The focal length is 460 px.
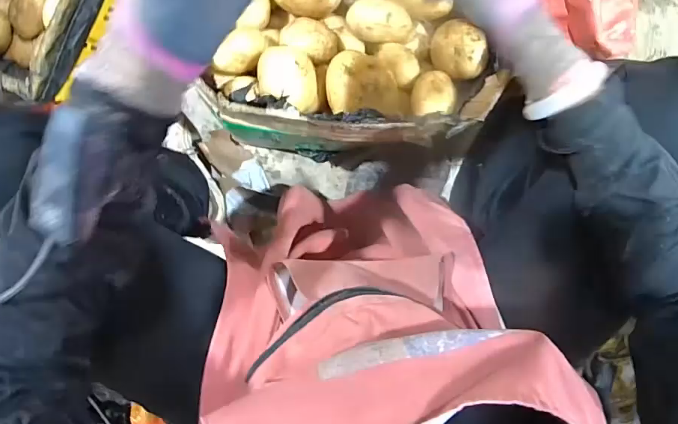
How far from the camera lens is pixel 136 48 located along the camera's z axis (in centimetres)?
21.1

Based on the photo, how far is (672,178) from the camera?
0.277 m

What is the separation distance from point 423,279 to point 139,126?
313mm

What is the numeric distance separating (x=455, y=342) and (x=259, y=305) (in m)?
0.206

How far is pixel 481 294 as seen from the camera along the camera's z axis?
42.5 centimetres

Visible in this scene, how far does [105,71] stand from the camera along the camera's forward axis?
21.3 cm

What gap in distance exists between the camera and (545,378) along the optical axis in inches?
8.16

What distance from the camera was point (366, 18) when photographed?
536mm

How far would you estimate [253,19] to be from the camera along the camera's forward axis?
0.532 metres

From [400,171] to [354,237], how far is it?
147mm

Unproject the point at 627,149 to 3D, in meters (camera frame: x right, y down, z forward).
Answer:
(0.203, -0.045, 0.274)

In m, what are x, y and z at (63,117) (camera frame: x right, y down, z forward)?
(-0.124, -0.044, 0.177)

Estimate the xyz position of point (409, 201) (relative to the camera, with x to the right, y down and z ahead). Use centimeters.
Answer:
(9.1, -1.4, 58.8)

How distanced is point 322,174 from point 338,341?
429mm

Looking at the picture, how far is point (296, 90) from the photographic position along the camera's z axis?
489 mm

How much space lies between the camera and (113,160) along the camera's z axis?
21.0cm
